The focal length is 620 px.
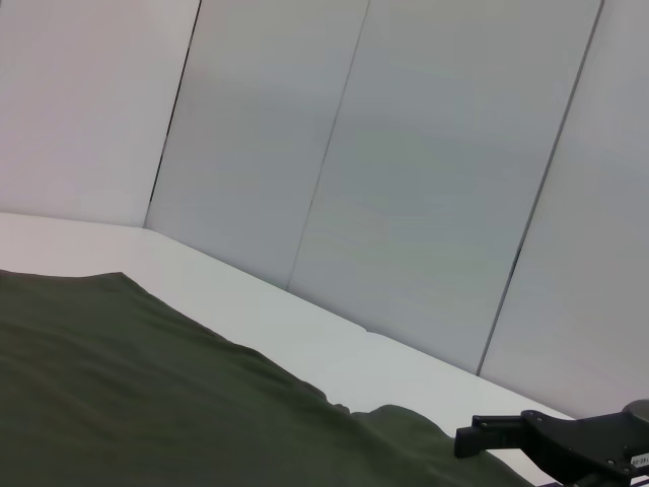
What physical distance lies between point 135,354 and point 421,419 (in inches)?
12.02

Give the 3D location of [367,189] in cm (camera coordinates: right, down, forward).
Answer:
(8.8, -10.2, 107.9)

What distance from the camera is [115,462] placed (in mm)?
419

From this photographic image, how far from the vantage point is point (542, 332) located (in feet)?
3.000

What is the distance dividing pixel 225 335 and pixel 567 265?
0.497 m

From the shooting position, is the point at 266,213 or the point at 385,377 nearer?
the point at 385,377

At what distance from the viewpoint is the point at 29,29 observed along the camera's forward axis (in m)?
1.034

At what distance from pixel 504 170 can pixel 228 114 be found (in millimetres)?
571

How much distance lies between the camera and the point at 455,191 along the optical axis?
0.990 metres

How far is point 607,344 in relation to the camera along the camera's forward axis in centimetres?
86.9

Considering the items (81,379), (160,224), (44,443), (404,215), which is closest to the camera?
(44,443)

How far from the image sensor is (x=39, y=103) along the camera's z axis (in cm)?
108.4

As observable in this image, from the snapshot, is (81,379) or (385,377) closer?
(81,379)

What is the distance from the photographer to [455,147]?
0.991 meters

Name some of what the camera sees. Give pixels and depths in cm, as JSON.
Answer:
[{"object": "shirt", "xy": [152, 396], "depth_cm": 53.7}]

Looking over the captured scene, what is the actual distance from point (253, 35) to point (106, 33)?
26.9 centimetres

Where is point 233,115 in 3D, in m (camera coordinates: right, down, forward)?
(-0.168, -0.265, 1.239)

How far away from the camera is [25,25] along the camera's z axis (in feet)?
3.367
